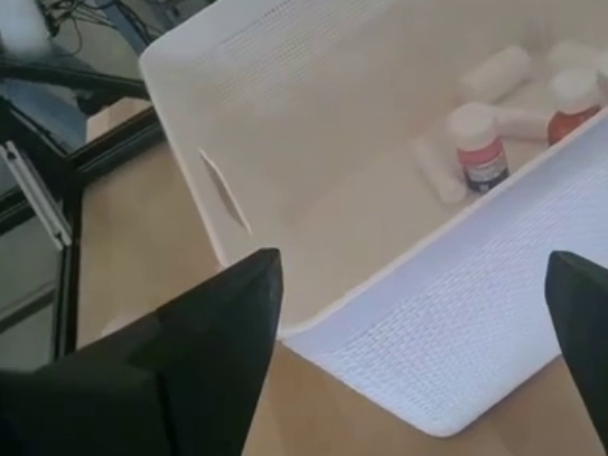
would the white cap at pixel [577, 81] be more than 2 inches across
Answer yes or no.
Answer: no
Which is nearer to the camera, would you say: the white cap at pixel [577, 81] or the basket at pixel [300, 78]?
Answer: the white cap
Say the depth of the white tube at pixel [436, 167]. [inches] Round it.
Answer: 19 inches
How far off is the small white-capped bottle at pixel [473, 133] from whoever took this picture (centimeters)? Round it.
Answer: 41 centimeters
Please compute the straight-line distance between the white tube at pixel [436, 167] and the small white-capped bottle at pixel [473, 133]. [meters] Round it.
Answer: 0.07 meters
